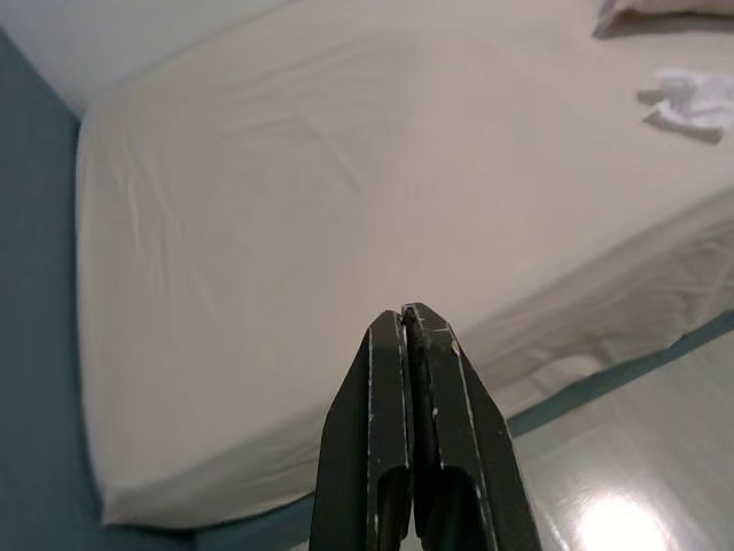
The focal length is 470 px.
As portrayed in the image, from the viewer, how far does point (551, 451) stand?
0.785 m

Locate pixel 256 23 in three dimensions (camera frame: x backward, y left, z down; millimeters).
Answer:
(-933, 233, -502)

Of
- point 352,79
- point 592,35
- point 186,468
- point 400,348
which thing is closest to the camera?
point 400,348

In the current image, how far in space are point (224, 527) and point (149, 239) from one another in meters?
0.384

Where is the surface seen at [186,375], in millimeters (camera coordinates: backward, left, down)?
(-512, 204, 110)

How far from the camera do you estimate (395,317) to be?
0.324 feet

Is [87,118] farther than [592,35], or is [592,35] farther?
[87,118]

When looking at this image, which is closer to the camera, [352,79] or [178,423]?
[178,423]

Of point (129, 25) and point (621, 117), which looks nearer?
point (621, 117)

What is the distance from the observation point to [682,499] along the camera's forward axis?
712 millimetres

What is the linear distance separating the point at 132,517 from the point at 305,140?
513 millimetres

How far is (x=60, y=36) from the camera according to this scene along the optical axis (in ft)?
2.760

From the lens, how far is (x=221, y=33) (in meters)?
0.940

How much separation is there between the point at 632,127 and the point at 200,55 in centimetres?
78.1

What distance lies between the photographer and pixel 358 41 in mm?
806

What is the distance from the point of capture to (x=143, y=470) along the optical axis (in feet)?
1.534

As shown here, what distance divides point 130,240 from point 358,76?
1.406 ft

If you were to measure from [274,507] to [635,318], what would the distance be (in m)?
0.461

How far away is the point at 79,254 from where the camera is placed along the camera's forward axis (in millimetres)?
663

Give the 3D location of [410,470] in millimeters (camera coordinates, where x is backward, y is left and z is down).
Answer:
(-66, -5, 27)

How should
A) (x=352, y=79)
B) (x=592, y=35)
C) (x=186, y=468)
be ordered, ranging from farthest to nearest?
(x=352, y=79) > (x=592, y=35) > (x=186, y=468)

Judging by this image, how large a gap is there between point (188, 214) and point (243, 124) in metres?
0.193

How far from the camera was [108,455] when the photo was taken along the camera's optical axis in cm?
48.4
